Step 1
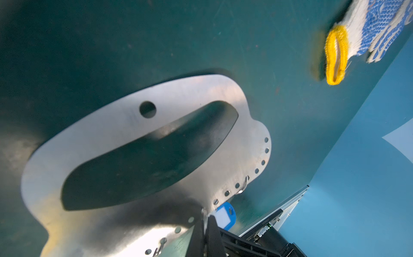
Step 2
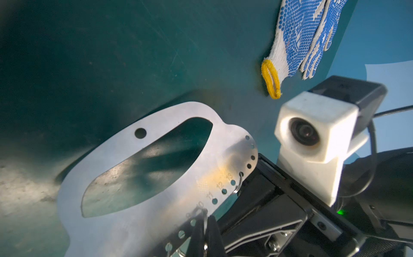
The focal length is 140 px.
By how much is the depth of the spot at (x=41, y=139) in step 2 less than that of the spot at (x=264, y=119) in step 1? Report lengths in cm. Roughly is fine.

7

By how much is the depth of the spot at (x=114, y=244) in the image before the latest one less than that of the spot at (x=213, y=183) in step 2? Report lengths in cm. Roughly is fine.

3

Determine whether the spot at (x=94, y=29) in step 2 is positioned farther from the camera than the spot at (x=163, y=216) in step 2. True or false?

false

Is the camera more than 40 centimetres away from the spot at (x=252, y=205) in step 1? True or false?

false

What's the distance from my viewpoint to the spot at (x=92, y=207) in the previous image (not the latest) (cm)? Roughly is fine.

9

